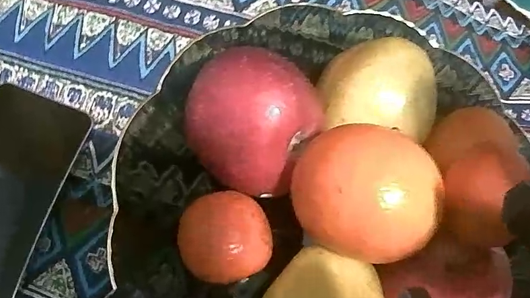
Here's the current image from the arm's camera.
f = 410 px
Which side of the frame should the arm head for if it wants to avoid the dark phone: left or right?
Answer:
Right.
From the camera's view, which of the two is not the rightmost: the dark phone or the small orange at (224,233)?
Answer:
The dark phone.
